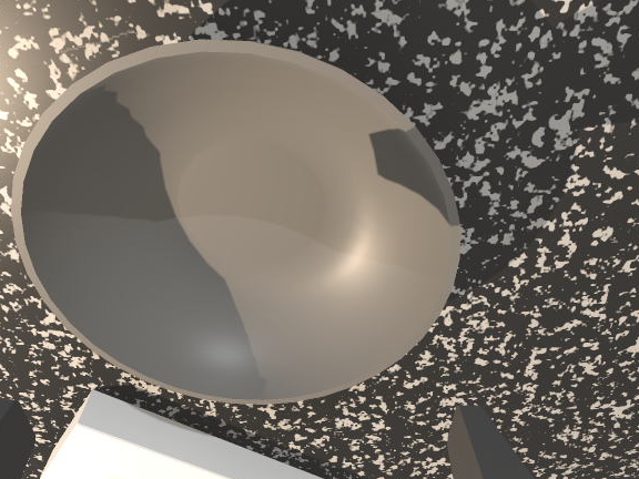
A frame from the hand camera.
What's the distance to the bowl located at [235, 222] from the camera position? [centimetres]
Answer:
21.2 centimetres
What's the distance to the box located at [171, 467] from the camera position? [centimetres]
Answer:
28.0 centimetres
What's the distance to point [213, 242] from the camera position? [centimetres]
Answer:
21.8 centimetres
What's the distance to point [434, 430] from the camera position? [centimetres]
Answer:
29.6 centimetres
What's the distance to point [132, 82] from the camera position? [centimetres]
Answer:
15.8 centimetres
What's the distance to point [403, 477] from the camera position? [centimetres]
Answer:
32.4 centimetres
